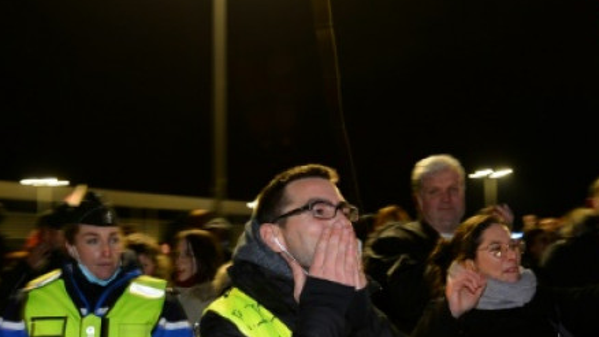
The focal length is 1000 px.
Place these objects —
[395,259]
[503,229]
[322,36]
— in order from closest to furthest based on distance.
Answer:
1. [322,36]
2. [503,229]
3. [395,259]

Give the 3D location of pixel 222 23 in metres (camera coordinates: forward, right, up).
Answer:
(12.03, -0.93, 1.74)

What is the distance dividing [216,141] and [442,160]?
6224 mm

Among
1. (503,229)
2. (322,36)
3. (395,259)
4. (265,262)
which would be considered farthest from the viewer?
(395,259)

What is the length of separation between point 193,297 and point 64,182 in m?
20.9

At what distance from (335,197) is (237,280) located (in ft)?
1.29

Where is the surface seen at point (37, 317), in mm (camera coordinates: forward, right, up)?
(4380, -1139, -644)

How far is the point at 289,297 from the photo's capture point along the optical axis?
3.03 meters

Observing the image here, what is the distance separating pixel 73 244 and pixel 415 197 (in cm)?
236

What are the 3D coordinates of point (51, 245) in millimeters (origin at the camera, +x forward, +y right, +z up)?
(7281, -1798, -559)

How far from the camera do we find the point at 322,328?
2681 mm

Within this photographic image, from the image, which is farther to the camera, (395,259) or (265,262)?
(395,259)

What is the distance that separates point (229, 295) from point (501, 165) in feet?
108

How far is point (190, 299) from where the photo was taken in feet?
22.0

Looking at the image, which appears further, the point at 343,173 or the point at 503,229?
the point at 503,229

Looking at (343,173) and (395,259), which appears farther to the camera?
(395,259)

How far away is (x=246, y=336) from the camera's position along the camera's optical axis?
292 cm

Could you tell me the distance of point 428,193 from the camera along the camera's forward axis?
19.8 feet

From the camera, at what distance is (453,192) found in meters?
6.04

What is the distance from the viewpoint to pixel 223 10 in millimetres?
12073

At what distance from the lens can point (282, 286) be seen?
3042 millimetres

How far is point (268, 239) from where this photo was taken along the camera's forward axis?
311 cm

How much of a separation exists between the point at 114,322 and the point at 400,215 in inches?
144
